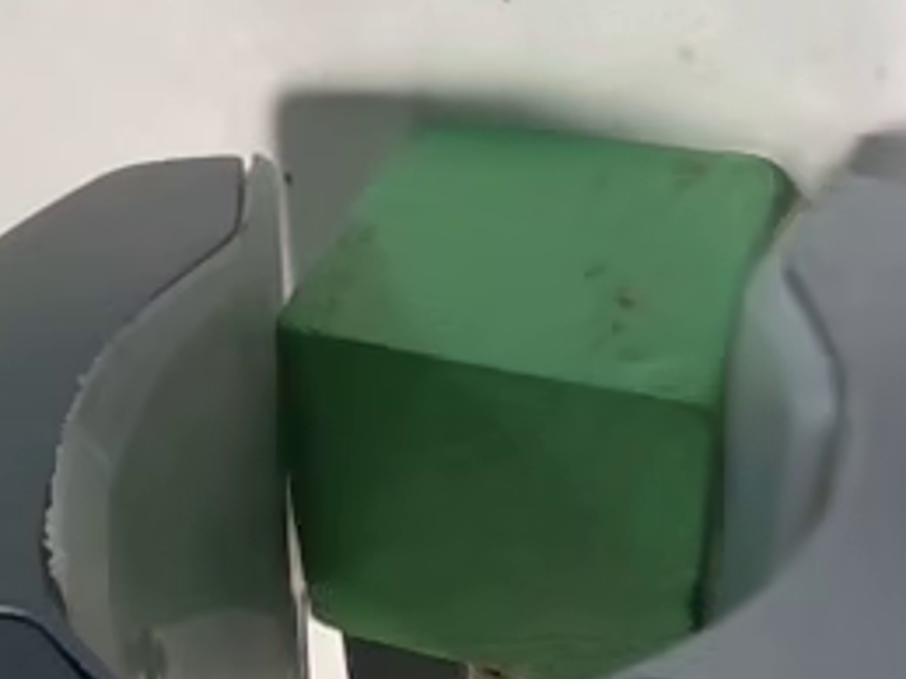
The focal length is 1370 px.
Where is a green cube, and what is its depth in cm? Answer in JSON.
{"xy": [505, 344], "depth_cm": 11.3}
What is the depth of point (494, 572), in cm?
11.8
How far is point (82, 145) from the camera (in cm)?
17.6
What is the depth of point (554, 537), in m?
0.115
